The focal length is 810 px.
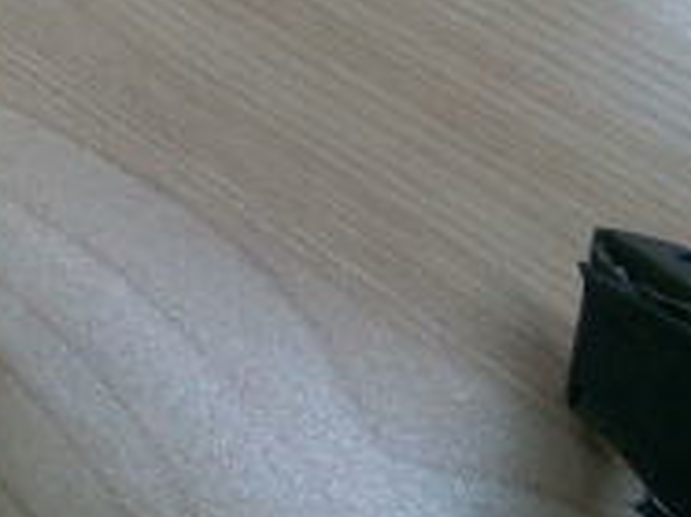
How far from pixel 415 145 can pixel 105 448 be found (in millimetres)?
63

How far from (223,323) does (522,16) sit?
0.240 feet

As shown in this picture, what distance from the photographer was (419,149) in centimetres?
12.4

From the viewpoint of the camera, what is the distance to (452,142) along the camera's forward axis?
125 millimetres

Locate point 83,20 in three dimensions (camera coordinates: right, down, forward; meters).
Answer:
(-0.043, -0.039, 0.125)

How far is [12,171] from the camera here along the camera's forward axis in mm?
111

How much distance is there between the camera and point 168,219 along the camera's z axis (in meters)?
0.11

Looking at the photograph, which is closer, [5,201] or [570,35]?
[5,201]

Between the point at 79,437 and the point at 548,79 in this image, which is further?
the point at 548,79

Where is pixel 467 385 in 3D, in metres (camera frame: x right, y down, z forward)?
(0.015, 0.016, 0.109)

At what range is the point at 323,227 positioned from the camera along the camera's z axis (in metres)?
0.12

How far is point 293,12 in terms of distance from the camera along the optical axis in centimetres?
13.1

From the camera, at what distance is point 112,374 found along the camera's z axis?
0.10m

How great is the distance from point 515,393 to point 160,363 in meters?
0.05

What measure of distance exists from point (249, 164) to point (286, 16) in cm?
2.9

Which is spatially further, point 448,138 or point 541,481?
point 448,138

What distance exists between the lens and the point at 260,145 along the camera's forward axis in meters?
0.12

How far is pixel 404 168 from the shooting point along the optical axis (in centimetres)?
12.2

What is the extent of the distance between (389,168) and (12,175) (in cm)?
5.5

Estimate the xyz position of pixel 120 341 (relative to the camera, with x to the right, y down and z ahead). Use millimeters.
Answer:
(-30, 11, 103)

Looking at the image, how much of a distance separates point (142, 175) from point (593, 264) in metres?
0.06
